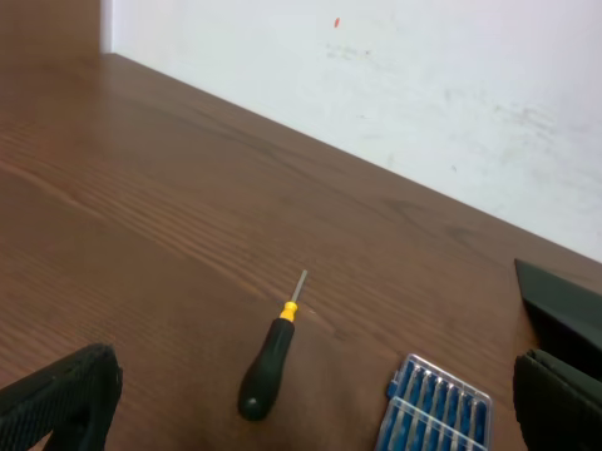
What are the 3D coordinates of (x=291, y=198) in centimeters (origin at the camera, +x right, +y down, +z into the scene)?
(-1.0, -3.1, 47.8)

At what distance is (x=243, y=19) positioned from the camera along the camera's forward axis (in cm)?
58.3

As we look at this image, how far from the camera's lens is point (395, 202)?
0.535 metres

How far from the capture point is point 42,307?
281 mm

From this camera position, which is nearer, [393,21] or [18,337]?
[18,337]

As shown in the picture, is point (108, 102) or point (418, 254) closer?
point (418, 254)

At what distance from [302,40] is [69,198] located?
367 mm

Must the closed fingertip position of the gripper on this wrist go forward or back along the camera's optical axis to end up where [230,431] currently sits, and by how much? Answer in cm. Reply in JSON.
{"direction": "forward", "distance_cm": 15.0}

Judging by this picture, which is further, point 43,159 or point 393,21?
point 393,21

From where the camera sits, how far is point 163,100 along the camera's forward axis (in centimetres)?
60.6

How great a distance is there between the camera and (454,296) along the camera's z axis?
1.333 ft

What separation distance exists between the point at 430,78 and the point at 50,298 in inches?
18.95

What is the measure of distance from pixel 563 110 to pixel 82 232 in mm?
545

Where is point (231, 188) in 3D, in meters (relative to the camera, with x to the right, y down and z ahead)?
(-0.077, -0.041, 0.462)

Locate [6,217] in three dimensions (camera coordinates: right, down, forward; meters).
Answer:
(-0.239, -0.007, 0.340)

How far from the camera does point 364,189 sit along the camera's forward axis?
54.1 centimetres

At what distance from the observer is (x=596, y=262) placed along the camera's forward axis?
55.2cm

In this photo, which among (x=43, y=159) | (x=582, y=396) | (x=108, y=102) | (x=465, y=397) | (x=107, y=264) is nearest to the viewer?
(x=582, y=396)

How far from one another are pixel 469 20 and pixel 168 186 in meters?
0.401

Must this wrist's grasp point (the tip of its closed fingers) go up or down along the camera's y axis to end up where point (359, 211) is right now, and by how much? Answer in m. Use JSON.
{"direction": "up", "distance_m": 0.051}

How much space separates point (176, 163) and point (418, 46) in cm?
33.4

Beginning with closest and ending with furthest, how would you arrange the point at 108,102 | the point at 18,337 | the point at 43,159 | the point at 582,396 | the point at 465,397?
the point at 582,396
the point at 18,337
the point at 465,397
the point at 43,159
the point at 108,102

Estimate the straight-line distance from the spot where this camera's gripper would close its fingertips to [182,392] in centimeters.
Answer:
19.3

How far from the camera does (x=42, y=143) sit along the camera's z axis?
17.22 inches

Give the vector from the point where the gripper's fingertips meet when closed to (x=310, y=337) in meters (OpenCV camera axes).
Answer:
(0.004, 0.054, 0.223)

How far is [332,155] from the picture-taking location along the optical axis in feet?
1.969

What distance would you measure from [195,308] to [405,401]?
0.550ft
